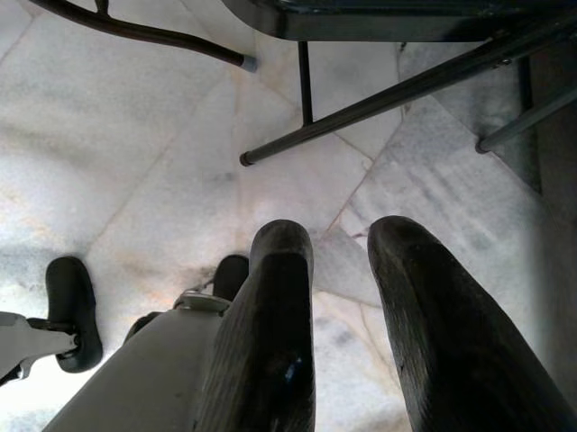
[request] What is the distance between the camera and the surface at (53, 241)?
(A) 133 cm (B) 63 cm
[reply] (B) 63 cm
[request] What is the distance between the camera and the pale tiled floor seen at (136, 134)?
(A) 14 cm (B) 30 cm (C) 65 cm
[reply] (C) 65 cm
[request] What is the distance between the camera and the surface at (71, 247)?
(A) 91 cm (B) 64 cm (C) 31 cm (D) 44 cm
[reply] (B) 64 cm
[request] What is the distance between the camera and the surface at (338, 278)?
(A) 138 cm (B) 66 cm (C) 287 cm (D) 32 cm
[reply] (B) 66 cm
